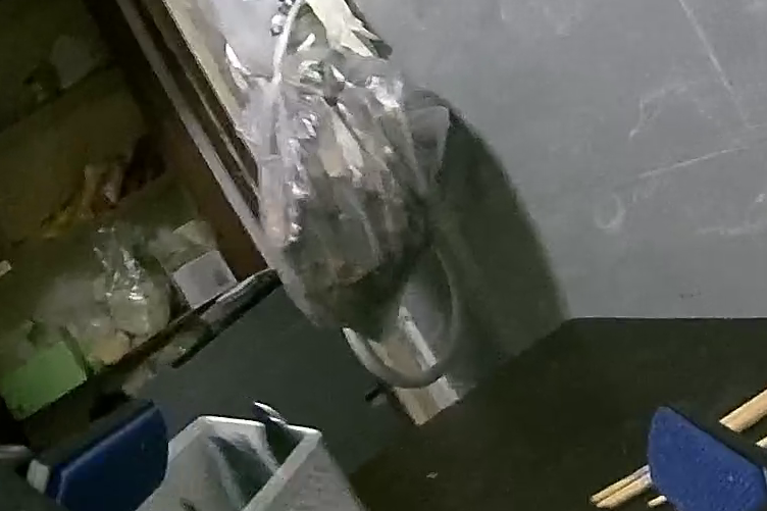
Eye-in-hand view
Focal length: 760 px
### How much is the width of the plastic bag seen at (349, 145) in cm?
Best guess: 17.2 cm.

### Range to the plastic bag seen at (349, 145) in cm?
72.1 cm from the camera.

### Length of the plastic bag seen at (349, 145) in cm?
It's about 26.7 cm long.

